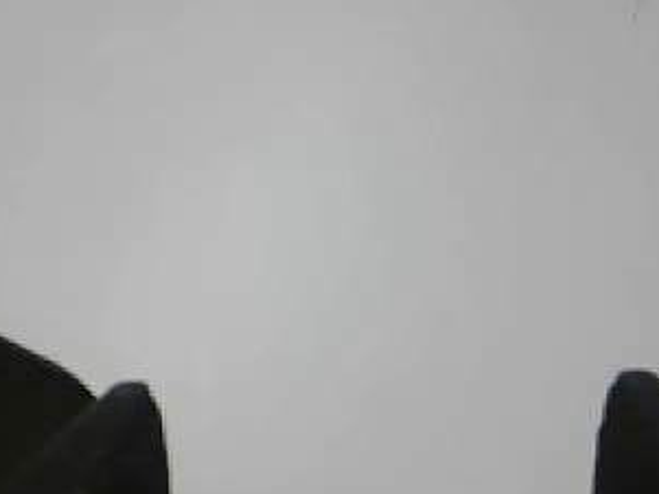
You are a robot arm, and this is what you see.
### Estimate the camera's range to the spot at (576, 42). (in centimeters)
From the viewpoint of this photo, the spot at (576, 42) is 36.8 centimetres away.

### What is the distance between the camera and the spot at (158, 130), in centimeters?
The spot at (158, 130) sits 36.0 centimetres from the camera.

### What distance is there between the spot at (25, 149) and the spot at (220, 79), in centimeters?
The distance separating the spot at (25, 149) and the spot at (220, 79) is roughly 6.7 centimetres.

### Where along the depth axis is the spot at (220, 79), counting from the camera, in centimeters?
Looking through the camera, the spot at (220, 79) is about 36.6 centimetres away.

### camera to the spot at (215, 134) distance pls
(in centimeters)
The spot at (215, 134) has a depth from the camera of 35.9 centimetres.

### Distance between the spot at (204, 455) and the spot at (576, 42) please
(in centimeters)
The real-world distance between the spot at (204, 455) and the spot at (576, 42) is approximately 18.7 centimetres.

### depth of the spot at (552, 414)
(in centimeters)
In this image, the depth of the spot at (552, 414) is roughly 32.1 centimetres.

